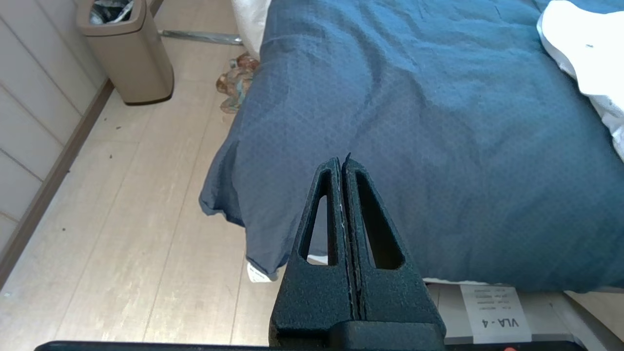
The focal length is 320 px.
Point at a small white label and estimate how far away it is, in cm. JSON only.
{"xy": [497, 318], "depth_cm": 53.8}
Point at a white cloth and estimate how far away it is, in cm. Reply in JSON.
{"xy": [581, 34], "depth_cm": 37.1}
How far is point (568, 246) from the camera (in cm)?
37.8
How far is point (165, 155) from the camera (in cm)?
102.3
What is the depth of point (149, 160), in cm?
101.3
